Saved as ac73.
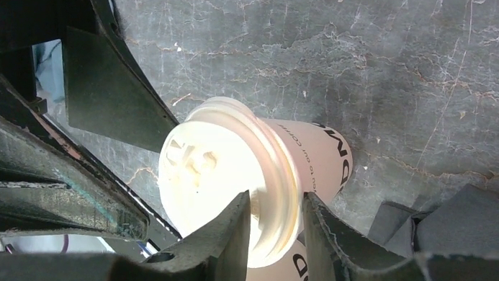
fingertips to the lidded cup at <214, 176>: 1.5 in
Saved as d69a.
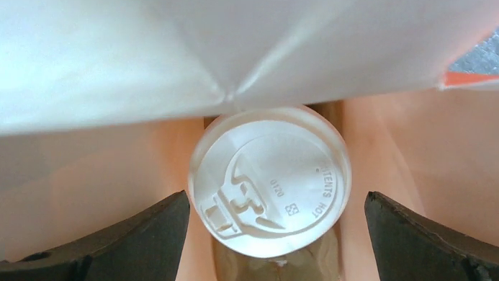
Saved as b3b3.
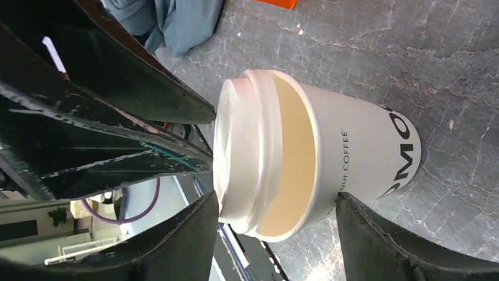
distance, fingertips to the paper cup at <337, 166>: 1.3 in
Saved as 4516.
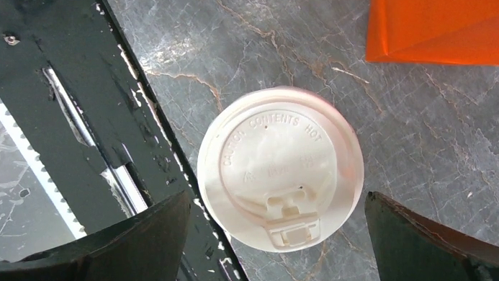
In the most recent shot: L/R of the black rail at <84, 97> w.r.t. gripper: Left
